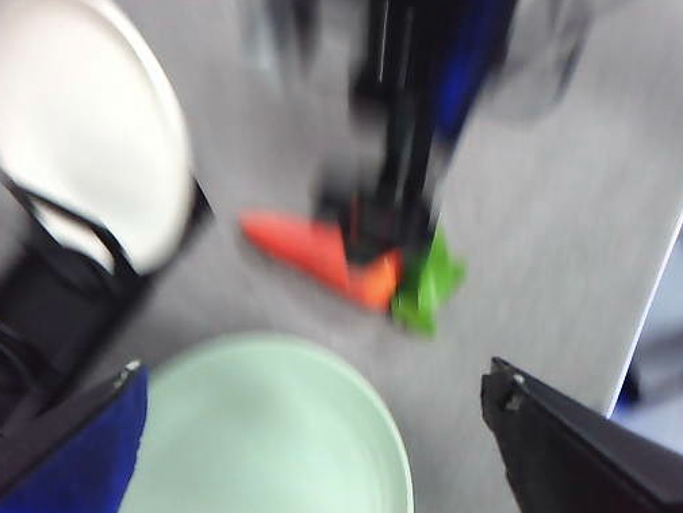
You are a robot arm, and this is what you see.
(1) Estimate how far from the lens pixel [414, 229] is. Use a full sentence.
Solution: The camera is separated from pixel [414, 229] by 34.8 centimeters.
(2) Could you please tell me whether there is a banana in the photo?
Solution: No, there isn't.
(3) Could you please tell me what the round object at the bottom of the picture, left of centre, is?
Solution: It is a pale green plate or shallow dish.
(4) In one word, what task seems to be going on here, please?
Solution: Grasping
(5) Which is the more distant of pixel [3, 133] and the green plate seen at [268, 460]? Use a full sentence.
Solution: Of the two, pixel [3, 133] and the green plate seen at [268, 460], the farther is pixel [3, 133].
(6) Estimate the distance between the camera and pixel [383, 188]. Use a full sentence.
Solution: The camera sees pixel [383, 188] at a depth of 33.4 centimeters.
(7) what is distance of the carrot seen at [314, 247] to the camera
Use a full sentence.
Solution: The carrot seen at [314, 247] lies at roughly 43.8 centimeters from the camera.
